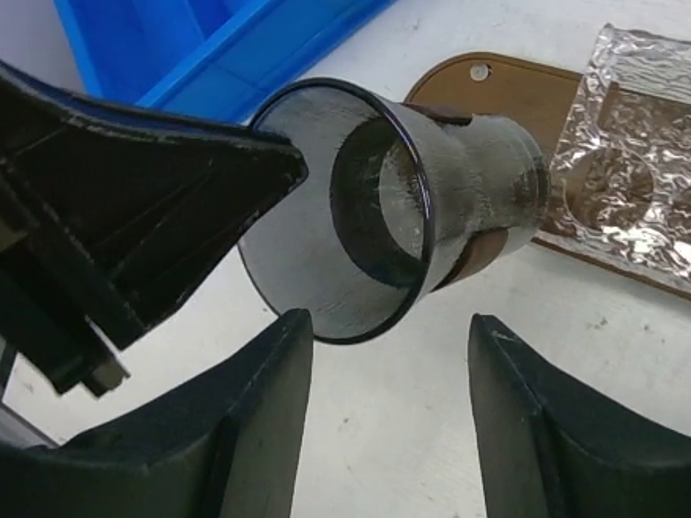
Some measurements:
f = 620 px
From where this photo was taken, how far away is the point at [454, 331] (cm)? About 39.5 cm.
depth from camera for the point at [465, 347]
Give it in cm. About 39.1 cm.
camera to the point at [5, 358] longer than camera to the point at [41, 331]? Return a boolean. True
what is distance of the point at [372, 128] to the camera
Give it in cm. About 22.1 cm.
Hey, which is nearer the camera, the point at [537, 503] or the point at [354, 317]? The point at [537, 503].
If you measured straight from the point at [372, 128] to the point at [354, 317] with a ruler, what would you get (cm)? About 6.8 cm.
Distance between the point at [454, 331] and the point at [5, 358] please
Give it in cm. About 47.0 cm.
